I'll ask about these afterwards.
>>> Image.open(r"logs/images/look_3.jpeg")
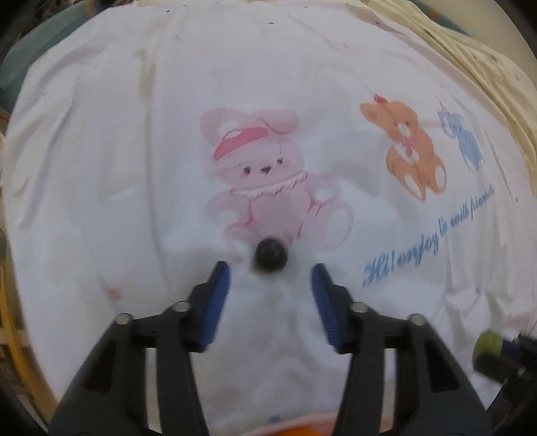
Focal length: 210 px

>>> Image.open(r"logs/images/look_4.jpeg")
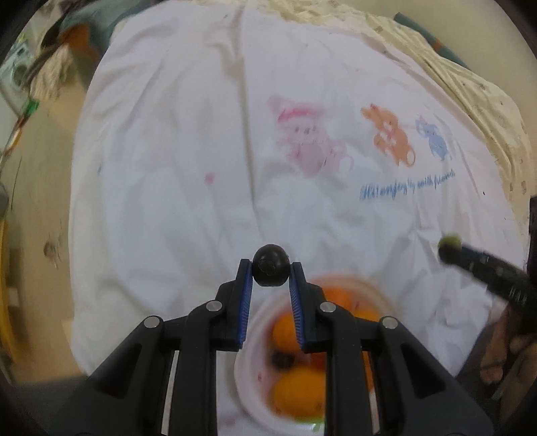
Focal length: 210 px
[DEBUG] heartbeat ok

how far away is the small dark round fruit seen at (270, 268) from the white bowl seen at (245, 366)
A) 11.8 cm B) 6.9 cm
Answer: A)
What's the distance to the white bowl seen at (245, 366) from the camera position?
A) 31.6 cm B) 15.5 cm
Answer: B)
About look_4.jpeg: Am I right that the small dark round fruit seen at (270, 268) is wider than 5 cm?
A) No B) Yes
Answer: A)
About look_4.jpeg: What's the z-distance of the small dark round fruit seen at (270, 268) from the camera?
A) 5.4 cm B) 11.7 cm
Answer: B)
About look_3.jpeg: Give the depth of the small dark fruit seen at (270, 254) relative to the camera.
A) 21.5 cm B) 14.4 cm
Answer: B)
